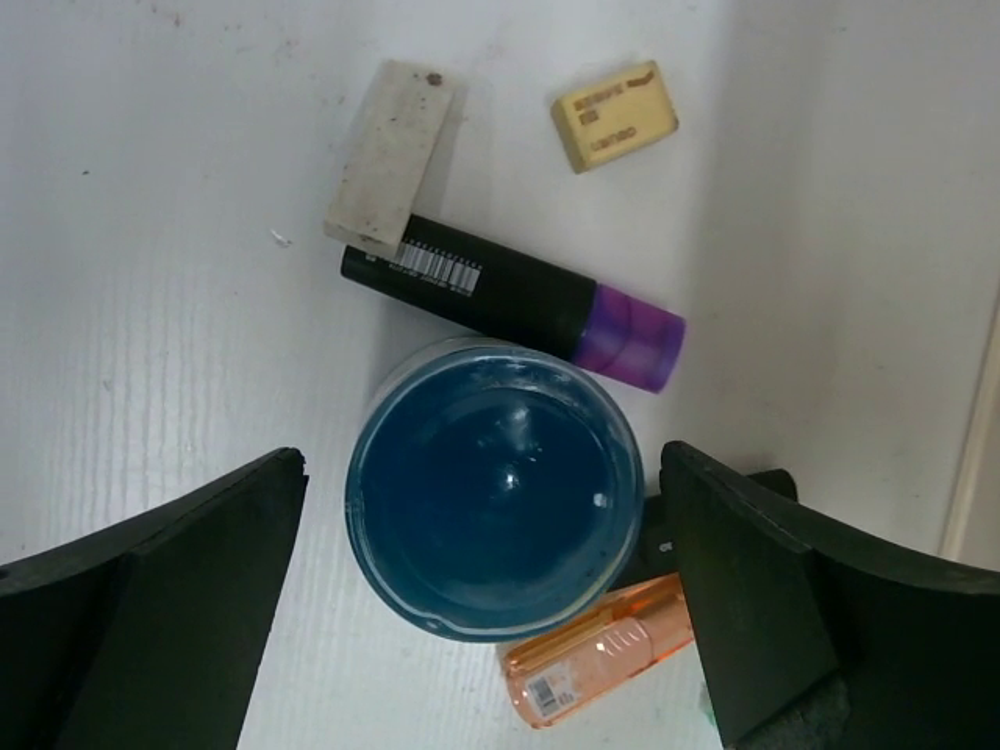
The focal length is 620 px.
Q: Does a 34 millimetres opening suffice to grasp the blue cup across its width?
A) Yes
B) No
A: B
